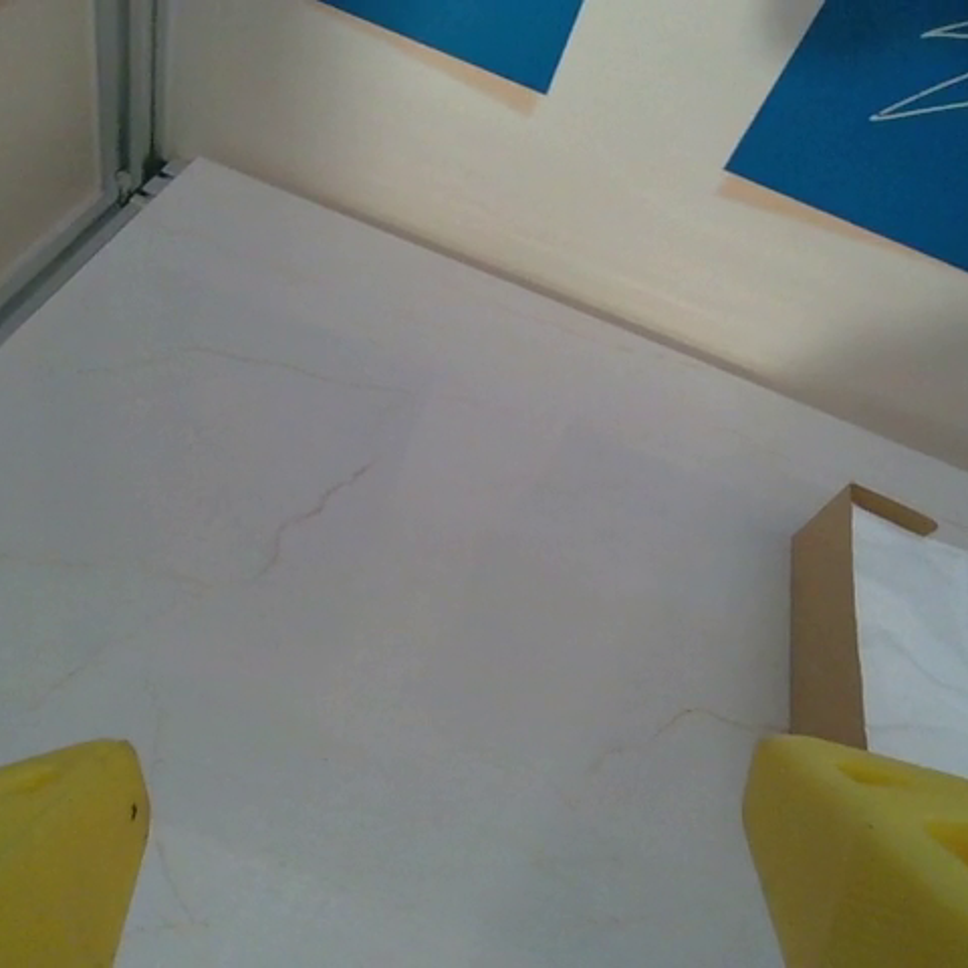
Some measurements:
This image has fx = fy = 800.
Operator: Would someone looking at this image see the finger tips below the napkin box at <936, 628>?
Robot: Yes.
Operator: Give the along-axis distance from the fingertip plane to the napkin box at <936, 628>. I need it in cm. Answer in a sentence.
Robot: Along the tool axis, the napkin box at <936, 628> sits beyond the tool tip by 27.7 cm.
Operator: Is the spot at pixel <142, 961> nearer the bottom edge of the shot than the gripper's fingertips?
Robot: Yes.
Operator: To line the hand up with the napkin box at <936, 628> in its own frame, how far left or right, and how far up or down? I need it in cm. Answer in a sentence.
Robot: To center the napkin box at <936, 628> on the tool axis, the gripper moves 26.5 cm right and 17.9 cm down.
